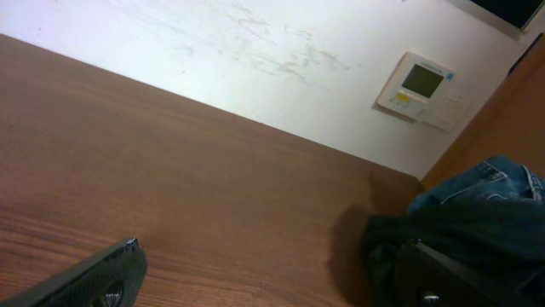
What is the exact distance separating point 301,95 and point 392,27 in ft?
0.731

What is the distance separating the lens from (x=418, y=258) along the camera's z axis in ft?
0.273

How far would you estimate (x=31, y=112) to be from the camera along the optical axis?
14.28 inches

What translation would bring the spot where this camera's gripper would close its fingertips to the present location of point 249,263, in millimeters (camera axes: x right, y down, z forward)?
(-22, 86, 206)

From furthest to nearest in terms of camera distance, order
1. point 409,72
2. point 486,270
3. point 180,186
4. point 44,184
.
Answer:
1. point 409,72
2. point 180,186
3. point 44,184
4. point 486,270

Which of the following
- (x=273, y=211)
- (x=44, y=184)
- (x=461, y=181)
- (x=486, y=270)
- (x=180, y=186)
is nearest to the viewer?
(x=486, y=270)

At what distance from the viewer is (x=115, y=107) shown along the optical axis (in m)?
0.453

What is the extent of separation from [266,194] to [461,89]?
53.5 centimetres

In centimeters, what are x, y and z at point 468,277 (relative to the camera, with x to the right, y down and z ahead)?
(4.7, 3.0, 6.5)

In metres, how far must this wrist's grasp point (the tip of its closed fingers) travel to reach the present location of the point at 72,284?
0.055

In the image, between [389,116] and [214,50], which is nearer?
[214,50]

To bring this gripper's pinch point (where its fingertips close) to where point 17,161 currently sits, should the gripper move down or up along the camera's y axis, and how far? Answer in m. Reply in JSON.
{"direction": "up", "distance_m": 0.025}

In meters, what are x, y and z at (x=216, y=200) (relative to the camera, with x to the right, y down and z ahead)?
(-0.070, 0.063, 0.363)

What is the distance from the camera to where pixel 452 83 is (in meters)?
0.617

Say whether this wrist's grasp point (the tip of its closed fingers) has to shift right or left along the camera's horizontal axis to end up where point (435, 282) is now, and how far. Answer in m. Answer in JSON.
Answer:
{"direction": "right", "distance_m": 0.046}

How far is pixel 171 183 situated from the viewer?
35.6 centimetres

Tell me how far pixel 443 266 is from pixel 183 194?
31.7 cm

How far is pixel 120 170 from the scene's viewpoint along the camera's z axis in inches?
13.33

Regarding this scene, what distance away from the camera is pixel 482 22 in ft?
1.836

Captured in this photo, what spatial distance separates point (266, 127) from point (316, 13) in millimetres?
251

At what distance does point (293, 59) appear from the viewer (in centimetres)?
56.7

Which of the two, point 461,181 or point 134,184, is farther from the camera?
point 461,181

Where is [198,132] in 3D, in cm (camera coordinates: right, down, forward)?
(-12.6, -3.5, 49.1)

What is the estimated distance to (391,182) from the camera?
64.6cm

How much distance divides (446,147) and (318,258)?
0.559 m

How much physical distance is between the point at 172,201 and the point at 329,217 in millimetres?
236

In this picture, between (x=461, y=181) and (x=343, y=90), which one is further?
(x=343, y=90)
